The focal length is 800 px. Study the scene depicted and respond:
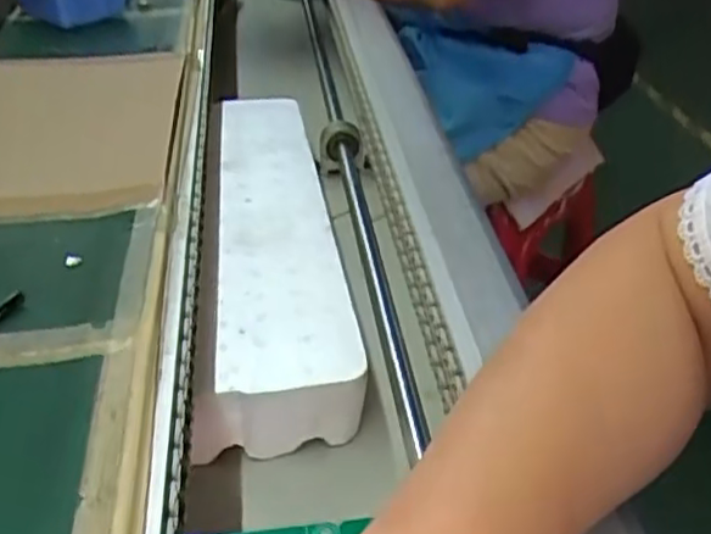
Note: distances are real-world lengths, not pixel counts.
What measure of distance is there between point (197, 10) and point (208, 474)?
2.247 feet

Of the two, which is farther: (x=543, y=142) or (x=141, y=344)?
(x=543, y=142)

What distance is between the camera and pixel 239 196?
25.87 inches

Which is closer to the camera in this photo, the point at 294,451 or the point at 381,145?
the point at 294,451

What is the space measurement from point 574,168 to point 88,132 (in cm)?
67.1

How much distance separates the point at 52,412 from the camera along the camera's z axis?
0.362 metres

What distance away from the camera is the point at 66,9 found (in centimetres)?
84.3

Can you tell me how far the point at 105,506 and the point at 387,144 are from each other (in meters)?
0.373

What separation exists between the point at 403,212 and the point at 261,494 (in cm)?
20.2

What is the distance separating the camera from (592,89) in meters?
1.039

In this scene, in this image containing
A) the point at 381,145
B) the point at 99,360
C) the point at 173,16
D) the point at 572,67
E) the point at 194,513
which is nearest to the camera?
the point at 99,360

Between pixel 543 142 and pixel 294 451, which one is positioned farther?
pixel 543 142

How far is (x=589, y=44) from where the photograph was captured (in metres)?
0.990

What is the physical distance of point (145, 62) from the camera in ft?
2.458

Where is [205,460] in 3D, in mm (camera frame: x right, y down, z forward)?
(-91, 117, 487)

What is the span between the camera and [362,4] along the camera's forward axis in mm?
944

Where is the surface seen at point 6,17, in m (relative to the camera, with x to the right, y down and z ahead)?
(-0.393, -0.281, 0.910)

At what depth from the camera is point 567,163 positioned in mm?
1099

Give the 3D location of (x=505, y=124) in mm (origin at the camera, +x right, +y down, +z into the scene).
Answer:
(190, -179, 1002)

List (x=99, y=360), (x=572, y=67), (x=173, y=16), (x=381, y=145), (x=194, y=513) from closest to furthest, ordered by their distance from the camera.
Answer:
(x=99, y=360) < (x=194, y=513) < (x=381, y=145) < (x=173, y=16) < (x=572, y=67)

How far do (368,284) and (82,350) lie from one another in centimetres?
29.0

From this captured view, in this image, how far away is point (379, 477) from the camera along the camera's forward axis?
515 millimetres

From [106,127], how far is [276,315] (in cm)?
32.9
